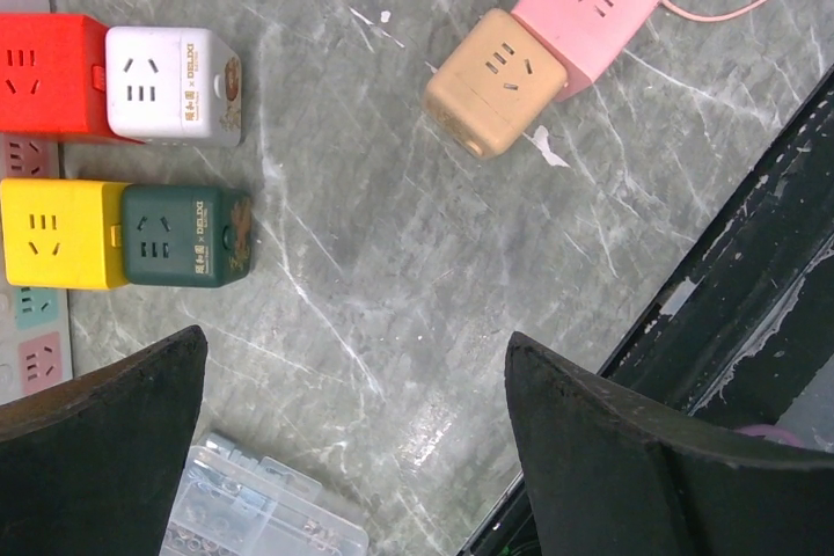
In Hebrew reading order, which of the white cube near (170, 64) or the red cube adapter near (41, 49) would be read first?
[A] the white cube
[B] the red cube adapter
A
If the photo were rotated 90 degrees clockwise, would the red cube adapter near (41, 49) appear below or above the white cube near (170, 64)?
[A] above
[B] below
A
If the robot collected items in top-down order as shown in the photo, which of the yellow cube near (61, 213) or the white cube near (170, 64) would be collected later?
[A] the yellow cube
[B] the white cube
A
After a pan to centre the dark green cube near (184, 220) that goes twice as far as needed, on which side of centre does the dark green cube near (184, 220) end up, left or right?
[A] left
[B] right
B
